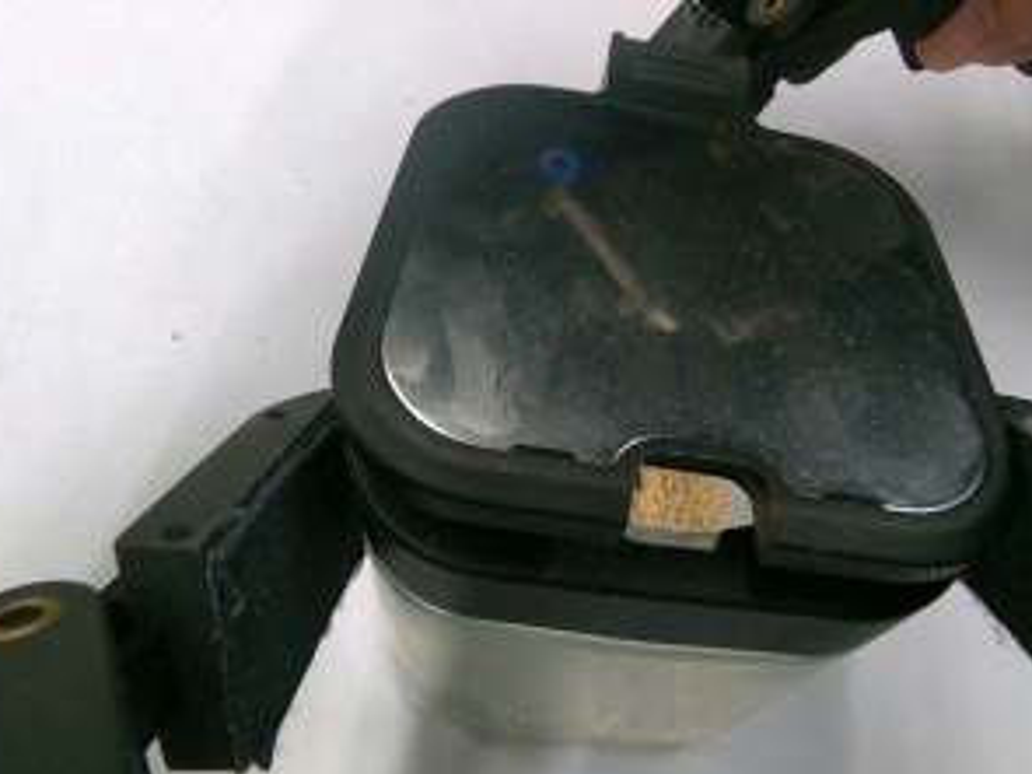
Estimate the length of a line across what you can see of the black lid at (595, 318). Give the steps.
True size ≈ 6.7 cm
Edges: (359, 285), (983, 372)
Apparent size = sqrt((983 - 359)^2 + (372 - 285)^2) = 630 px
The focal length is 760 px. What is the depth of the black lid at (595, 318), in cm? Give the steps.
Distance from the camera = focal length * true size / apparent size = 760 * 6.7 / 630 = 8.1 cm
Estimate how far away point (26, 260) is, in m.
0.189
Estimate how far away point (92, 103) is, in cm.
22.1
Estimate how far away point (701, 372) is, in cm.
7.7
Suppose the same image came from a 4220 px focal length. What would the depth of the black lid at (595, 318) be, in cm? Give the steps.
Distance from the camera = focal length * true size / apparent size = 4220 * 6.7 / 630 = 44.9 cm
